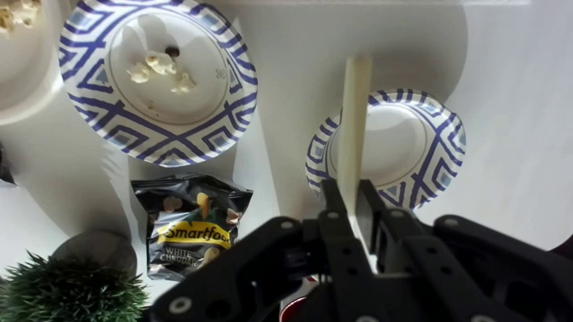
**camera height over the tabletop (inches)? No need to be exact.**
11 inches

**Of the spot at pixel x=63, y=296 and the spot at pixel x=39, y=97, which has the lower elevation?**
the spot at pixel x=39, y=97

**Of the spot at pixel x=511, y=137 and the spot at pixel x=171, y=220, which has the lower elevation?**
the spot at pixel x=511, y=137

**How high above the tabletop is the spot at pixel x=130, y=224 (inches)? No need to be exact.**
0 inches

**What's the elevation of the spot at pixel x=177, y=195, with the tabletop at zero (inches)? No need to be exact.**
1 inch

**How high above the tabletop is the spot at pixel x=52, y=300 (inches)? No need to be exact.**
4 inches

